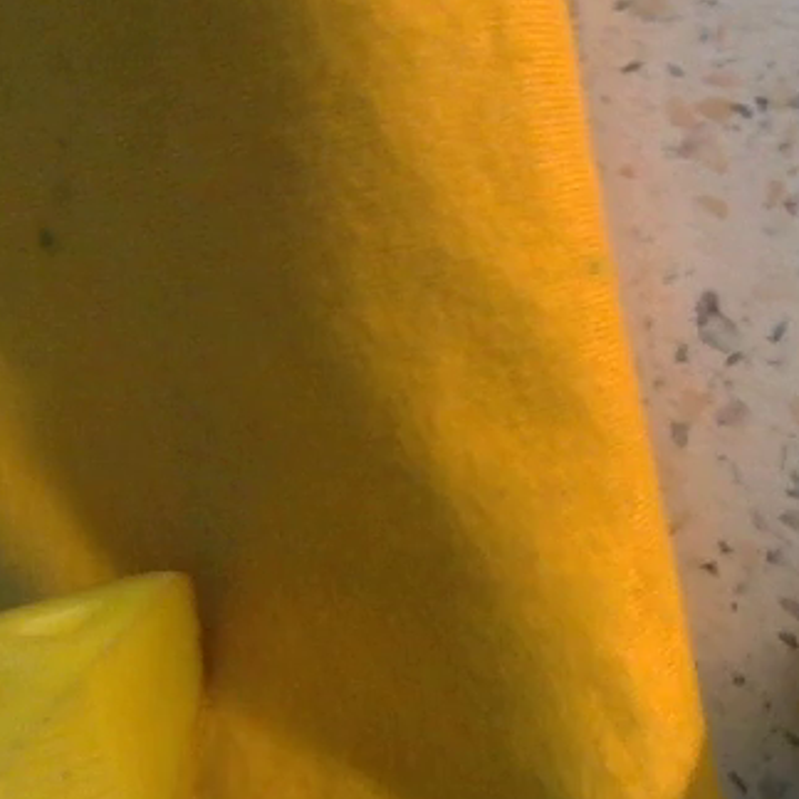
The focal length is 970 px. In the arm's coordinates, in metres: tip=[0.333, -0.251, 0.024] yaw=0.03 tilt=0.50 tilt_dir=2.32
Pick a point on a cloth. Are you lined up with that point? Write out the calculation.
Cloth: at (157, 231)
Spot straight below the gripper: (512, 634)
Gap right in the picture ≈ -0.040 m
Gap up in the picture ≈ 0.038 m
Picture right, in the arm's axes = (cos(yaw), sin(yaw)) = (cos(0.03), sin(0.03)) = (1.000, 0.030)
Picture up, in the arm's axes = (-sin(yaw), cos(yaw)) = (-0.030, 1.000)
Move = gap right * picture right + gap up * picture up = -0.040 * (1.000, 0.030) + 0.038 * (-0.030, 1.000) = (-0.041, 0.037) m
Goal = tip + move = (0.333, -0.251) + (-0.041, 0.037) = (0.292, -0.214) m
Length of the move = sqrt((-0.041)^2 + 0.037^2) = 0.055 m
Lined up (within 0.02 m)? 0.055 >= 0.02, so no
